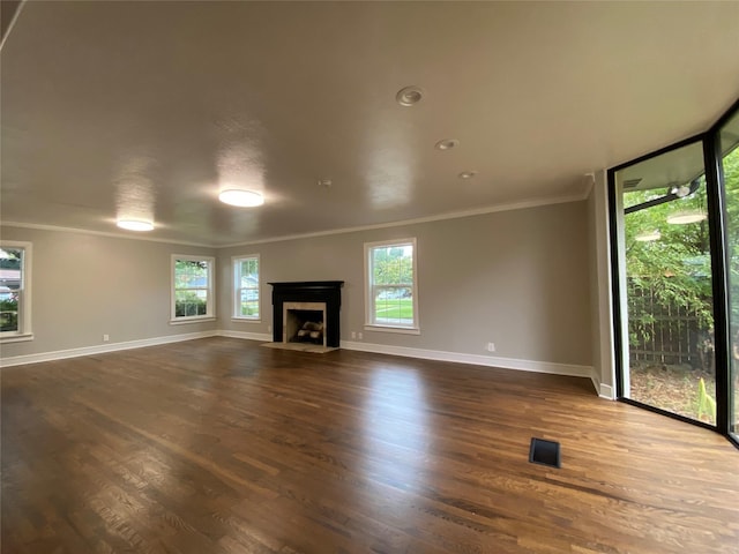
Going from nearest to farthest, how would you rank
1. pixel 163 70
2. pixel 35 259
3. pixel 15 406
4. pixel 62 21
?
pixel 62 21 → pixel 163 70 → pixel 15 406 → pixel 35 259

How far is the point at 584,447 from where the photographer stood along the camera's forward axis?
2.39 meters

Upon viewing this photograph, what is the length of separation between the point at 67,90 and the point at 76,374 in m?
4.58

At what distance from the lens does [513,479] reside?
201 centimetres

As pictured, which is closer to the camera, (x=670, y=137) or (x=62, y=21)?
(x=62, y=21)

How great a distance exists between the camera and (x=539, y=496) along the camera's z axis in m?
1.84

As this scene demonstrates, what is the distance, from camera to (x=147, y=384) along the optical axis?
13.4 ft

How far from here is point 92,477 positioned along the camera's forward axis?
6.82ft

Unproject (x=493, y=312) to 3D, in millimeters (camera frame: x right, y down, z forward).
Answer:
(1929, 547, 4812)

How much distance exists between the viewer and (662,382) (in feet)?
10.0

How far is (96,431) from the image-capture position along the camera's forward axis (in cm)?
276

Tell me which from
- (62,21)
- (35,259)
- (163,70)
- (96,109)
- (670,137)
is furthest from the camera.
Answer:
(35,259)

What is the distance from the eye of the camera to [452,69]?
174cm

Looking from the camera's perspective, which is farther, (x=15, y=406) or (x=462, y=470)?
(x=15, y=406)

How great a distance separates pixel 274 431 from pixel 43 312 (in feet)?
19.0

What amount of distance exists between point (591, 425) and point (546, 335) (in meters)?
1.84

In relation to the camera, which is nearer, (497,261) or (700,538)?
(700,538)

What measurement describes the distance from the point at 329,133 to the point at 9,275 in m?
6.51

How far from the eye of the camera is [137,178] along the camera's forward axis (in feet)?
11.0

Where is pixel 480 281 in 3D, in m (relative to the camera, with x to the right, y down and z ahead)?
(1.78, 0.06, 4.94)

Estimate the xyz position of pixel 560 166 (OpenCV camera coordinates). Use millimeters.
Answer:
(2026, -1169, 3283)

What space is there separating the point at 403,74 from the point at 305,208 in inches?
126

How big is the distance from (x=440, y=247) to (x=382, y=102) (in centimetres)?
354
